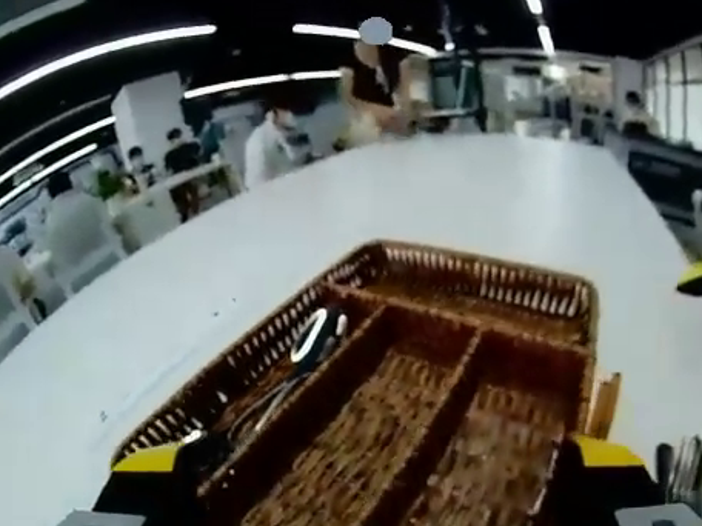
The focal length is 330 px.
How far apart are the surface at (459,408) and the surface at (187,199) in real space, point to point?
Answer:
321.9 centimetres
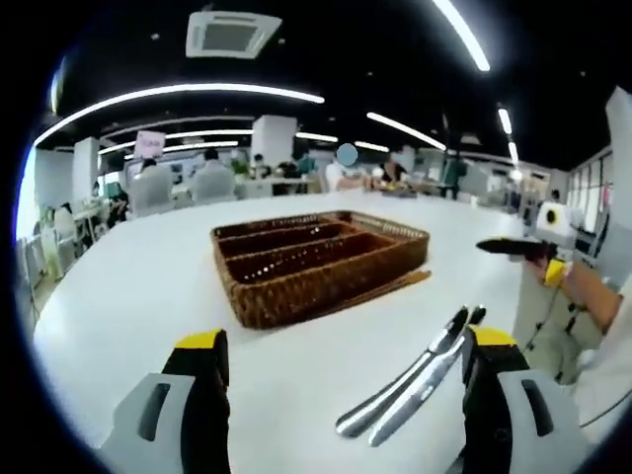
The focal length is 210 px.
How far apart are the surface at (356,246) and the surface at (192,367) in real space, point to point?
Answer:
32.3 centimetres
